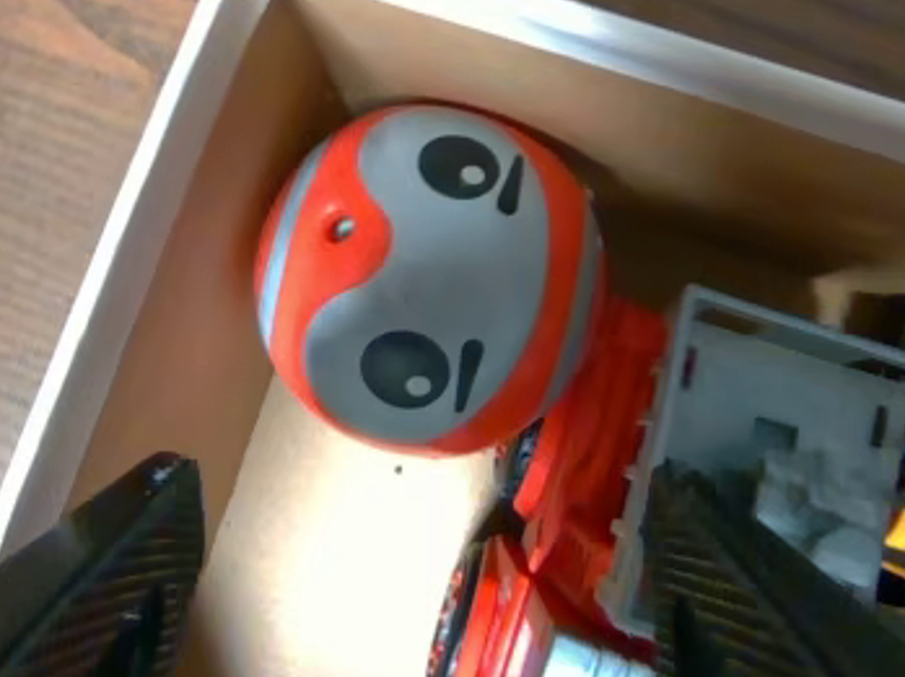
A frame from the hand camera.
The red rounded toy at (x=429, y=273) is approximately 0.051 m in width.
